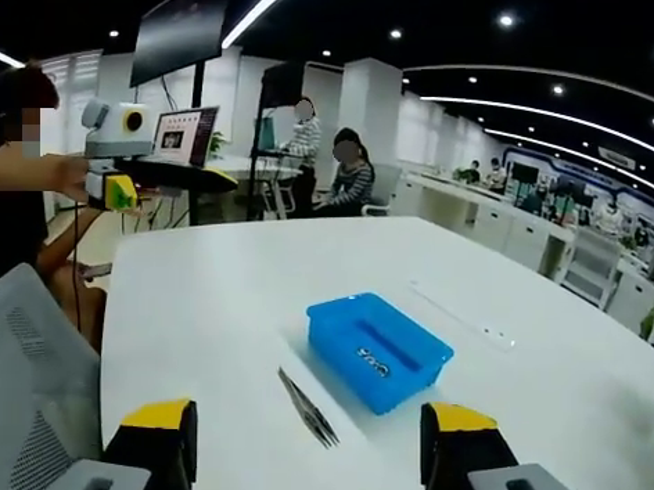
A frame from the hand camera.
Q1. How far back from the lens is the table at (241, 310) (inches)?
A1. 17.3 inches

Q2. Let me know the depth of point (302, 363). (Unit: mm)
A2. 348 millimeters

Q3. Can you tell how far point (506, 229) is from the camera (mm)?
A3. 2284 millimeters

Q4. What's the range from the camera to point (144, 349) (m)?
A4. 0.311 meters

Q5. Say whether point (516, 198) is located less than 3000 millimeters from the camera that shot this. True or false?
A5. false

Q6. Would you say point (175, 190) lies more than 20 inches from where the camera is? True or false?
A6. false

